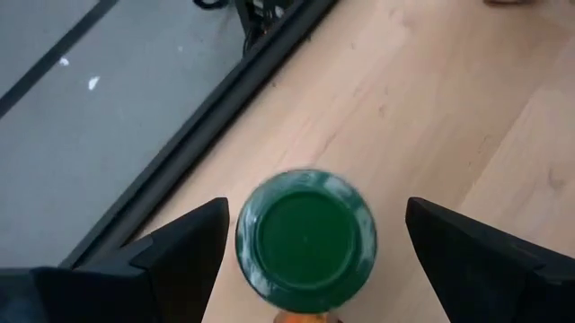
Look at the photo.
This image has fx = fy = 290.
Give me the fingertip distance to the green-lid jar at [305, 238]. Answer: Roughly 2.1 cm
